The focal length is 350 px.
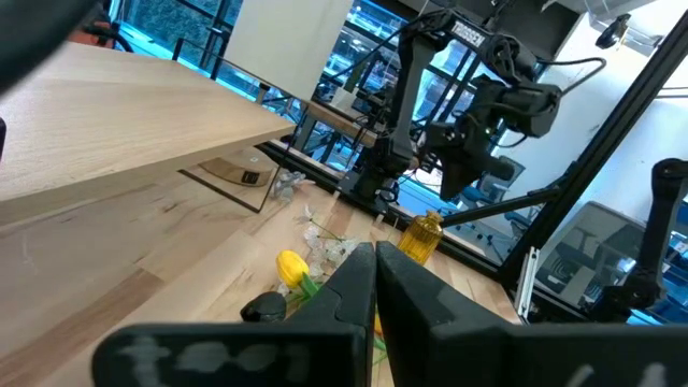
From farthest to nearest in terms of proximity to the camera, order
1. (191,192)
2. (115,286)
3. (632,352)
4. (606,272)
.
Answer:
(606,272) → (191,192) → (115,286) → (632,352)

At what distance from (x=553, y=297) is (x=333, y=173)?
568mm

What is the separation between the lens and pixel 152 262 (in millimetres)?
339

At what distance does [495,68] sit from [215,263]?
0.502m

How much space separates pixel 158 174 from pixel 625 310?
36.51 inches

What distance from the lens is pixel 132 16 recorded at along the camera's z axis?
3.281 m

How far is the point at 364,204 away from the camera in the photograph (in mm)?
749

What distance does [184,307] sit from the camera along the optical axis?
311mm

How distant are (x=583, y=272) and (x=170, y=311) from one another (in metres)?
2.452

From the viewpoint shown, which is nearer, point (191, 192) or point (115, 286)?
point (115, 286)

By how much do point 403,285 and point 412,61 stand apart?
733 mm

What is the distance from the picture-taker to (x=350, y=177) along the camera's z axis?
0.807 meters

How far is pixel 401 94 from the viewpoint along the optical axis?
738mm

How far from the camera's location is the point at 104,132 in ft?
0.693

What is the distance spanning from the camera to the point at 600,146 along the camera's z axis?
65.6 centimetres

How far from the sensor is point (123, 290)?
297 mm

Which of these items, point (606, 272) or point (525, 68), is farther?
point (606, 272)

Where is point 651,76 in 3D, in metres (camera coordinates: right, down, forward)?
(0.534, -0.210, 0.602)

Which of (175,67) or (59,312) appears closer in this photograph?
(59,312)

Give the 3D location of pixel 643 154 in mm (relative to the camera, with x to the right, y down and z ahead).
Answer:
(2349, -337, 2720)

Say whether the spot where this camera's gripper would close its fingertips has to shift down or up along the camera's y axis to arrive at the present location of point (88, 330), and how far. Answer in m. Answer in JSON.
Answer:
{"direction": "down", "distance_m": 0.079}

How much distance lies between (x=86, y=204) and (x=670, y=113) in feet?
11.980

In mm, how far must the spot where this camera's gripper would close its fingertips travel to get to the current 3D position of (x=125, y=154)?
174

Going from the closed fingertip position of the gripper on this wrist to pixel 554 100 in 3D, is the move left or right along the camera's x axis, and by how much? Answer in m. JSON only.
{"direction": "right", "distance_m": 0.293}

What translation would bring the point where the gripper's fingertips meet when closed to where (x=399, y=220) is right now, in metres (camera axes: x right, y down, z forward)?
(0.108, 0.034, 0.664)

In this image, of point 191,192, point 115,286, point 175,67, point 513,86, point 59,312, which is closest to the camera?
point 59,312

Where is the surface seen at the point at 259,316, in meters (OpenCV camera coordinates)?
(-0.078, 0.107, 0.311)
